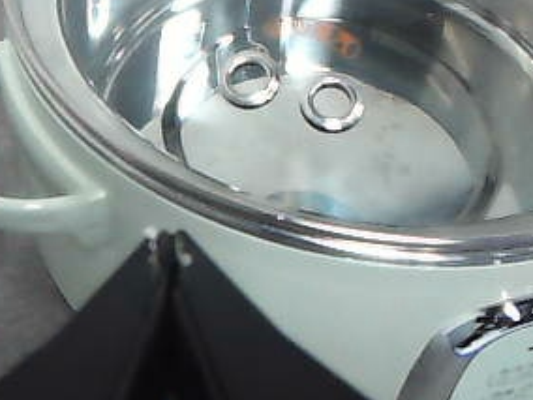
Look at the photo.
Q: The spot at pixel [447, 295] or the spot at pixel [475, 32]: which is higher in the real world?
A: spot at pixel [447, 295]
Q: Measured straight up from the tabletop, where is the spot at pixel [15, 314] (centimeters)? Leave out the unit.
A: 0
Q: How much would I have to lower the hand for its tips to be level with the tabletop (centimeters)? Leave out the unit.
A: 20
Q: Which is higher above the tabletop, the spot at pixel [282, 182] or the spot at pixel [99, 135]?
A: spot at pixel [99, 135]
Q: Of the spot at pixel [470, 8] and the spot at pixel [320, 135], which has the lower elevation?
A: spot at pixel [320, 135]
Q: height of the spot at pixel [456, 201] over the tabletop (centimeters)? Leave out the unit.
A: 4
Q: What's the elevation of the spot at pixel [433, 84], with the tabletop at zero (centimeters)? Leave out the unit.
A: 5
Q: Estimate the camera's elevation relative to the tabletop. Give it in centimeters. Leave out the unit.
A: 31
